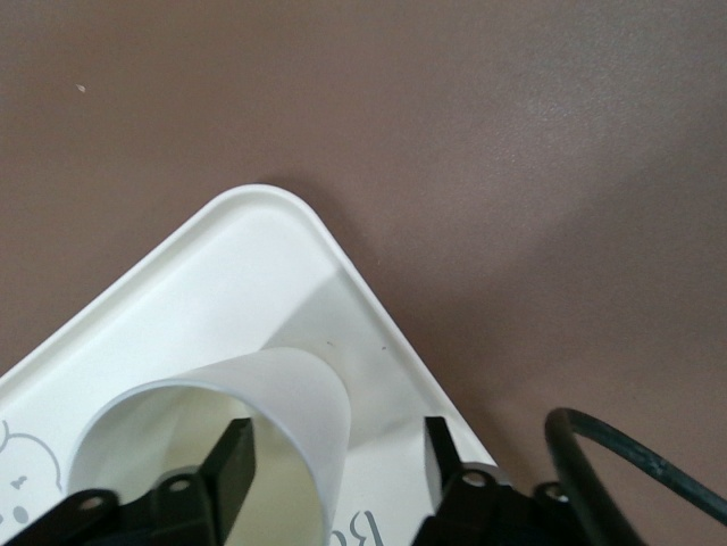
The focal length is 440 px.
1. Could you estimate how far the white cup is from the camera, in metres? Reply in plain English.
That's 0.16 m.
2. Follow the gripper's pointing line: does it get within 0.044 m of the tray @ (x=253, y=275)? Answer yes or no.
No
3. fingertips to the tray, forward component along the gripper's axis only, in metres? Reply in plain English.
Approximately 0.04 m.
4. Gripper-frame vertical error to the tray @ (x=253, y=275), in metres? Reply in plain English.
The up/down move of the end effector in its own frame that lines it up with the tray @ (x=253, y=275) is 0.06 m up.
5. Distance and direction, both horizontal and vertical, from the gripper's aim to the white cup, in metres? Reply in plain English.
Needs 0.06 m to the left and 0.00 m up to point at the white cup.
